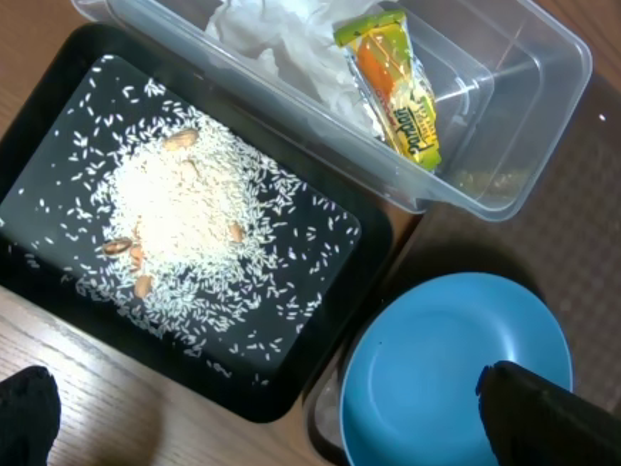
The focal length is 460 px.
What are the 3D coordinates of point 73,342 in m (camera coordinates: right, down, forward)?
(-0.182, 0.084, 0.339)

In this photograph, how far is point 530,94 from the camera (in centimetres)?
34.8

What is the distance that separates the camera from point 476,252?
424 millimetres

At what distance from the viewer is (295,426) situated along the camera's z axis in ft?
1.29

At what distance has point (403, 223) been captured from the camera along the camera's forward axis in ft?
1.32

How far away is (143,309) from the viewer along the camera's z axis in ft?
1.14

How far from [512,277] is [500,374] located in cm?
37.1

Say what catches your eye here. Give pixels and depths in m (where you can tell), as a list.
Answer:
- clear tub (547,74)
- napkin (296,10): 0.320 m

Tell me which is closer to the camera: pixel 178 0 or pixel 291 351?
pixel 178 0

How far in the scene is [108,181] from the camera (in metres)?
0.33

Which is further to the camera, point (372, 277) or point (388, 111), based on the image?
point (372, 277)

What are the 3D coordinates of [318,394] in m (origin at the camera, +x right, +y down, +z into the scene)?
(0.006, 0.135, 0.393)

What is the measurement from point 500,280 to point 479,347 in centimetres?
7.1

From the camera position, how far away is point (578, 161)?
1.465 feet

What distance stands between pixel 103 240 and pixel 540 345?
0.37m

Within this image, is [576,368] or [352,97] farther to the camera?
[576,368]

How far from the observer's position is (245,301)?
368 millimetres

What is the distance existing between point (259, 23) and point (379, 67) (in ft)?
0.30
